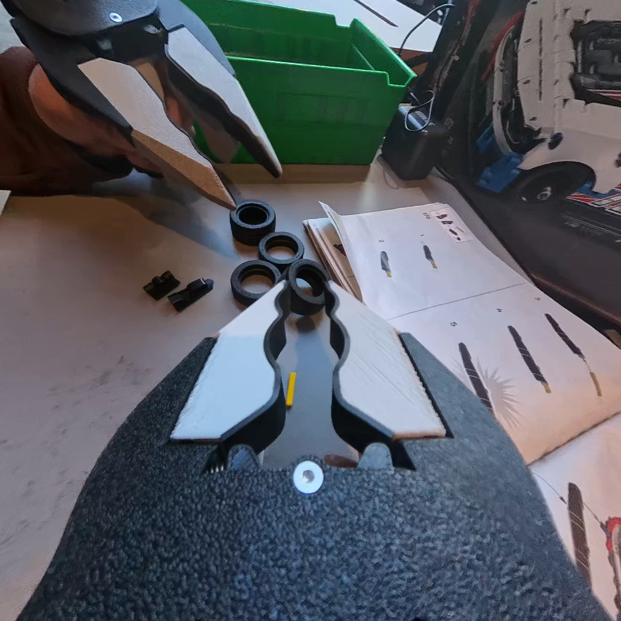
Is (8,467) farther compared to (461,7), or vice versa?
(461,7)

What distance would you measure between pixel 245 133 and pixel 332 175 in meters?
0.192

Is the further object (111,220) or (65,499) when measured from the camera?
(111,220)

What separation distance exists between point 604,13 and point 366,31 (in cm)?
25.8

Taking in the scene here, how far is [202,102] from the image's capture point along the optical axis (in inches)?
6.73

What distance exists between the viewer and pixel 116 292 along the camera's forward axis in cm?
20.9

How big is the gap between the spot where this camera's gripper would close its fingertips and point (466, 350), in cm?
13.0

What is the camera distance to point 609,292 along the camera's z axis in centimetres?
22.8

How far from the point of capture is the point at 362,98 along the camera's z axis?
0.929ft

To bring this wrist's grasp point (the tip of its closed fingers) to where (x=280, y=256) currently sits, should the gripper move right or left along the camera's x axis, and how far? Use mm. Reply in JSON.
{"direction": "left", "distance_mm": 29}

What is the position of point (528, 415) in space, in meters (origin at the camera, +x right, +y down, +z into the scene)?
(0.143, 0.069, 0.170)

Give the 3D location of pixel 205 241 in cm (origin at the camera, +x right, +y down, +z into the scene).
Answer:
(-10.1, -6.7, 25.1)

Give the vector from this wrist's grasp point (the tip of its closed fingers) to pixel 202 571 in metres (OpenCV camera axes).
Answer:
(-0.016, 0.054, -0.112)

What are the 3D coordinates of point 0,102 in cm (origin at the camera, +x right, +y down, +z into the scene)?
(-23.6, -15.9, 19.9)

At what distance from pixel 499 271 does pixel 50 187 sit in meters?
0.449

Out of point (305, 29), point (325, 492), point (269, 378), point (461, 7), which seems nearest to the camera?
point (325, 492)

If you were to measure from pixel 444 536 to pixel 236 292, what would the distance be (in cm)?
19.2

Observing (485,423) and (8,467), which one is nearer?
(485,423)

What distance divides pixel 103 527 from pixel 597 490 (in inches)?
9.95

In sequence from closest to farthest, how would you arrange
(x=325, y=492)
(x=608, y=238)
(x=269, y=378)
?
(x=325, y=492)
(x=269, y=378)
(x=608, y=238)

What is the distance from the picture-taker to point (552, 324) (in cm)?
22.3

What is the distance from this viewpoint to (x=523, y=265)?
29.3 centimetres

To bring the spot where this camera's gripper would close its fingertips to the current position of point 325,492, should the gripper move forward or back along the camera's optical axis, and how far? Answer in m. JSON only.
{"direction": "back", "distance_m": 0.103}

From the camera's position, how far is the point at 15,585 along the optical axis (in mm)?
122

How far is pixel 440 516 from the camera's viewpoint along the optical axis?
1.83 inches

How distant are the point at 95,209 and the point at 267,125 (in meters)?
0.198

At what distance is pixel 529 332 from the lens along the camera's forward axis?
0.213 meters
